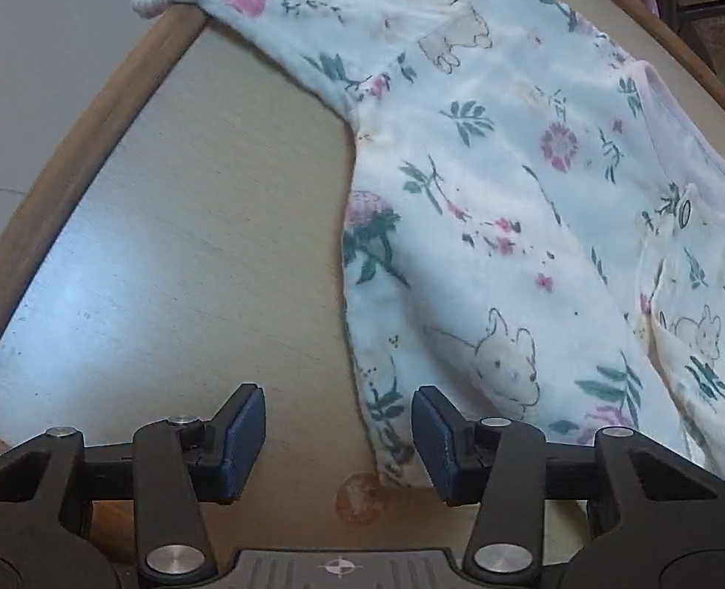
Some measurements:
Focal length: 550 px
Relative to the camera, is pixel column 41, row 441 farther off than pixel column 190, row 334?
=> no
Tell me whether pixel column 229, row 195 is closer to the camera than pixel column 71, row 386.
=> no
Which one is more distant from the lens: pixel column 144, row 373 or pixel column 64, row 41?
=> pixel column 64, row 41
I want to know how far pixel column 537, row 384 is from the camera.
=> 6.5 in
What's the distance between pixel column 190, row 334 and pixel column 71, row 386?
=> 1.6 in
